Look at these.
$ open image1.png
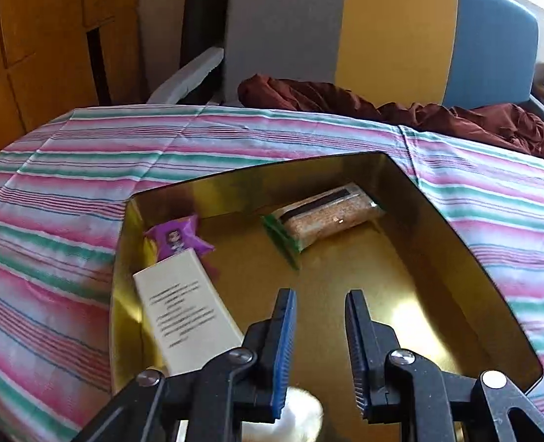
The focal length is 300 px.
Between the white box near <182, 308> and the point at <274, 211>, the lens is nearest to the white box near <182, 308>.
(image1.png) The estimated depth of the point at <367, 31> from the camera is 78 centimetres.
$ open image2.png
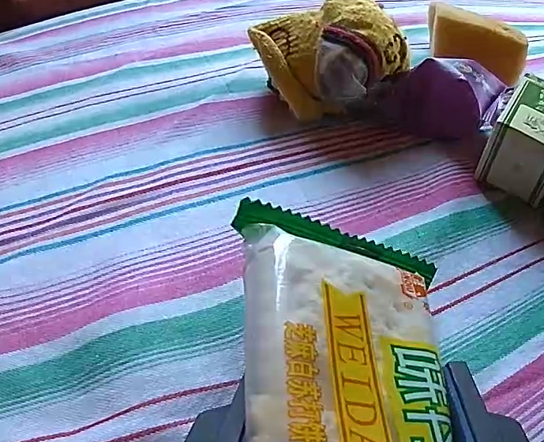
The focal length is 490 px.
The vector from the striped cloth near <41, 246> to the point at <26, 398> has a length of 6 centimetres.
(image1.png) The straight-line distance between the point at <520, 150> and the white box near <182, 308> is 64 centimetres.
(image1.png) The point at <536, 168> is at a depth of 40 centimetres.
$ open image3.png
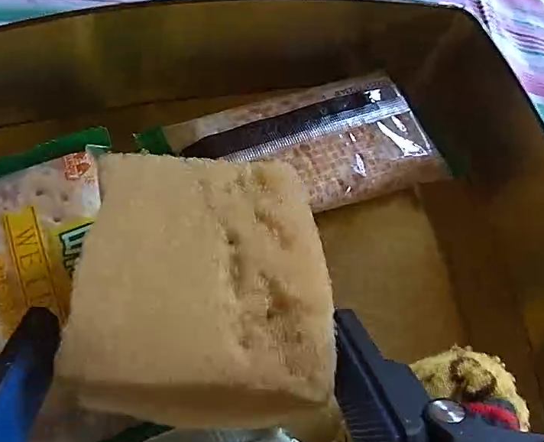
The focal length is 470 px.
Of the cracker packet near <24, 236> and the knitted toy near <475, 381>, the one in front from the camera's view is the knitted toy.
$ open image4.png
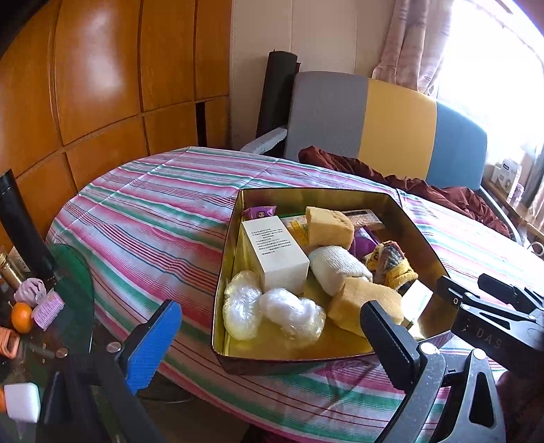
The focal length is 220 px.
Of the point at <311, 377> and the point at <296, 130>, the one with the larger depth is the point at <296, 130>.
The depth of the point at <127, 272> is 25 centimetres.
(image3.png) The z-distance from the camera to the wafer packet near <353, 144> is 17 centimetres.
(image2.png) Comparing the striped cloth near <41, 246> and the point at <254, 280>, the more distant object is the striped cloth near <41, 246>.
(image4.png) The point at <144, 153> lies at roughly 79 centimetres from the camera.
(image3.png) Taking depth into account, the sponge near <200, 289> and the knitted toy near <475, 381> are 7 centimetres apart.
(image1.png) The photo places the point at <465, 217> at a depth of 31 centimetres.
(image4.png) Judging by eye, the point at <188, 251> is 30 centimetres from the camera.
